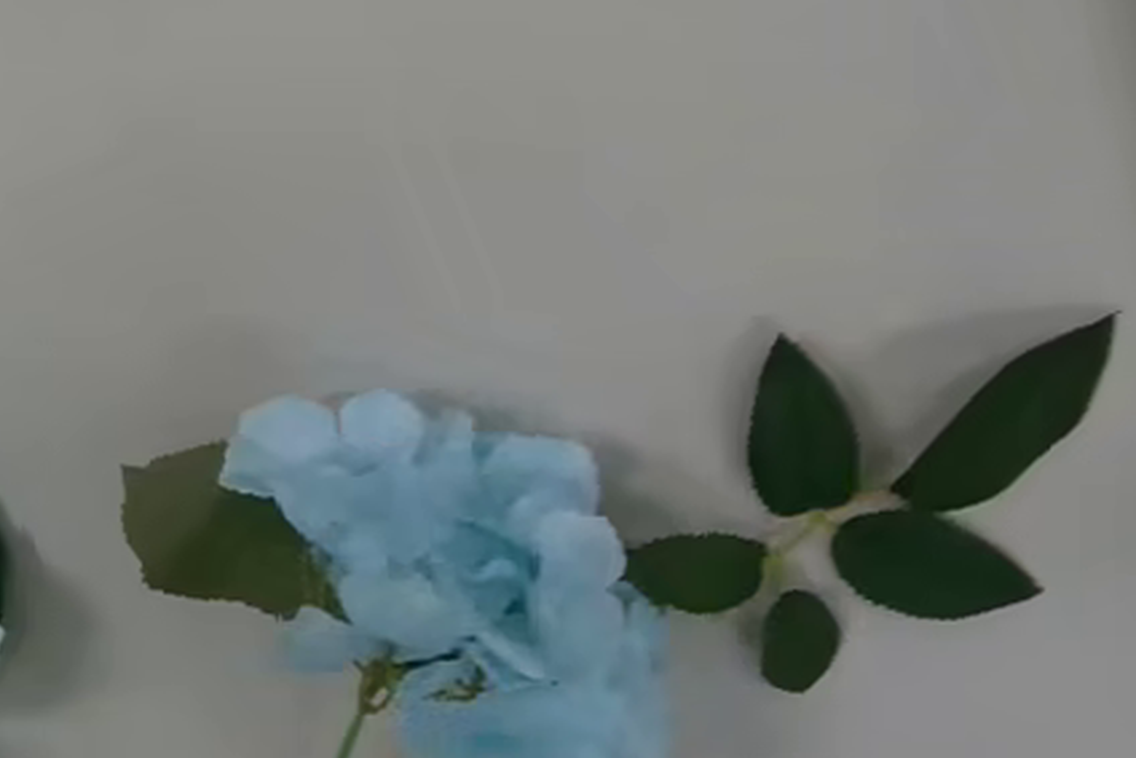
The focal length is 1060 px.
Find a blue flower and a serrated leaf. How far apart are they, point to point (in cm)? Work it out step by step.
Blue flower: pixel (499, 595), depth ≈ 30.0 cm
Serrated leaf: pixel (1030, 405), depth ≈ 28.7 cm
Difference in the image plane ≈ 15.5 cm
Depth difference = 30.0 − 28.7 = 1.3 cm
Distance = √(difference in the image plane² + depth difference²) = √(15.5² + 1.3²) = 15.6 cm
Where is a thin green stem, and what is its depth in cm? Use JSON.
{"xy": [365, 708], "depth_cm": 36.3}
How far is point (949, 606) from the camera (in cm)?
31.6
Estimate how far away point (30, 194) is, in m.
0.365
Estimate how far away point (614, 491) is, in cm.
34.2
